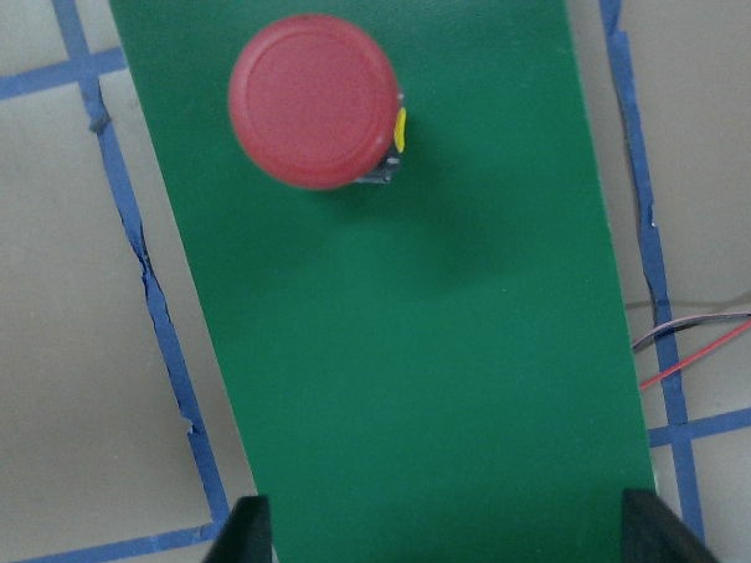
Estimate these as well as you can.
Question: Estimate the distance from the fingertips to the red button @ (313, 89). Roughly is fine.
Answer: Looks like 11 cm.

